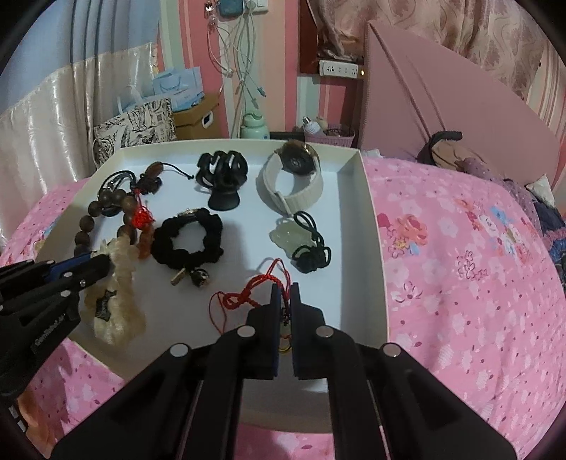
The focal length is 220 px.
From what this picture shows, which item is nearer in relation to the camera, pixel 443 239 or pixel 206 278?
pixel 206 278

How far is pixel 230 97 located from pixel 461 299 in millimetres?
914

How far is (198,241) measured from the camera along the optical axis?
0.577ft

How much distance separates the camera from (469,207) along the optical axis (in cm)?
19.5

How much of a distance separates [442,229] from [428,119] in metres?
0.742

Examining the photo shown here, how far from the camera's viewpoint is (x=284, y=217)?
0.193 m

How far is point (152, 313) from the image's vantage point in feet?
0.436

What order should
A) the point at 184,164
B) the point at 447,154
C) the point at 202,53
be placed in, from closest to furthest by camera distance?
1. the point at 184,164
2. the point at 202,53
3. the point at 447,154

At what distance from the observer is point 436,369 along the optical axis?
3.96 inches

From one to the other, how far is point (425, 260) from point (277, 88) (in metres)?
0.809

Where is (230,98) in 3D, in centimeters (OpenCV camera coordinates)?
(-21.0, -52.9, 73.7)

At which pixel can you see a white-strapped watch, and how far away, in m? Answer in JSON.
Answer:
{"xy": [294, 180], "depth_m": 0.225}

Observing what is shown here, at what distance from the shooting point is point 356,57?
59.4 cm

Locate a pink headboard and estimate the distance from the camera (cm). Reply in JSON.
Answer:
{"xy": [442, 103], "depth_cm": 57.2}

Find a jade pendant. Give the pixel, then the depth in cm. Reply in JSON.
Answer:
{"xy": [287, 237], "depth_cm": 17.4}

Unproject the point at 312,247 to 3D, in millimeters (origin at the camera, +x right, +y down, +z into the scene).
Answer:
(20, 11, 154)

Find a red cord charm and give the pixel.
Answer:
(248, 297)

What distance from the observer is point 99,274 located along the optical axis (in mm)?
114

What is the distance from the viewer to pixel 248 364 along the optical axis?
0.062 metres

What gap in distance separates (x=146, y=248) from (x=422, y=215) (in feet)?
0.863
